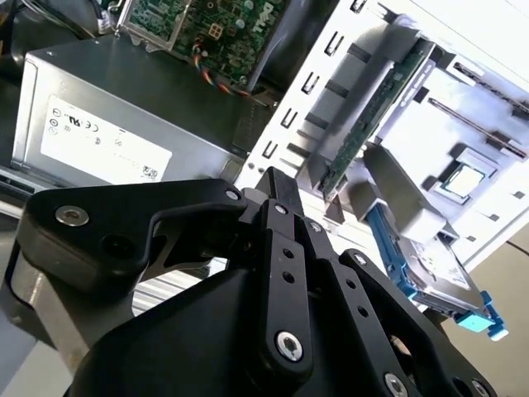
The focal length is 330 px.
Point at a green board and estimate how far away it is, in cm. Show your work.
Location: (397, 78)
Edge pixels: (323, 192), (424, 40)
Apparent size = sqrt((424 - 323)**2 + (192 - 40)**2) = 182 px
Actual size ~ 15.8 cm
Distance from the camera = focal length * actual size / apparent size = 330 * 15.8 / 182 = 28.6 cm
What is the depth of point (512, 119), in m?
0.349
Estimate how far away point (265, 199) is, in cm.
12.3
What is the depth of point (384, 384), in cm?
6.3
